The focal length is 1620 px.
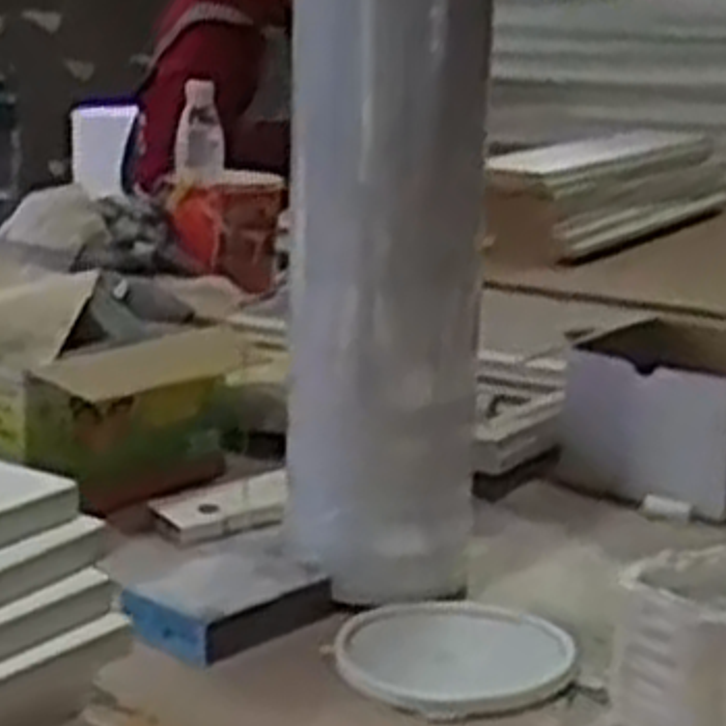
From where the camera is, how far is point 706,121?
91.94 inches

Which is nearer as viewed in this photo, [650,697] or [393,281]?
[650,697]

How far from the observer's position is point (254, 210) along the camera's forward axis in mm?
1692

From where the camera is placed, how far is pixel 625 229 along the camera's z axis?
211.8cm

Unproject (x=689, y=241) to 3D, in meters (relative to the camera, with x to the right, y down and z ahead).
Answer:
(0.440, -0.164, 2.204)

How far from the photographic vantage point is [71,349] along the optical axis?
3.435 ft

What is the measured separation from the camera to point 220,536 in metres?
1.021

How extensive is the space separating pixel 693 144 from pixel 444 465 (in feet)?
4.681

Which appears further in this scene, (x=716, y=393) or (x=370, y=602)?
(x=716, y=393)

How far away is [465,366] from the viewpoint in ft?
3.029

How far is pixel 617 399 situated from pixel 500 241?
0.817 metres

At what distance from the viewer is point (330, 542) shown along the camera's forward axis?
0.904 m

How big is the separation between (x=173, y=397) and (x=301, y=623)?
9.13 inches

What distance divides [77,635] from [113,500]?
1.932 feet

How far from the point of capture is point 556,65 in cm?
283.0

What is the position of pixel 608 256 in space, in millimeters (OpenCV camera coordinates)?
(316, -137, 2097)

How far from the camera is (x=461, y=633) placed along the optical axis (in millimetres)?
883

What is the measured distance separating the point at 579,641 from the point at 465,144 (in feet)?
0.907

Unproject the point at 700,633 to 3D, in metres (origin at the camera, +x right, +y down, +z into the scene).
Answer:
(0.150, 0.120, 0.725)

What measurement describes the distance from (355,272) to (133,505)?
0.986 ft

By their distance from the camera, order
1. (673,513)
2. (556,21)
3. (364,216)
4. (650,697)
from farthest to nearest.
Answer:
1. (556,21)
2. (673,513)
3. (364,216)
4. (650,697)

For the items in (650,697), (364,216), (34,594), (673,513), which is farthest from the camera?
(673,513)

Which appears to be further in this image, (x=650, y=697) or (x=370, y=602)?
(x=370, y=602)
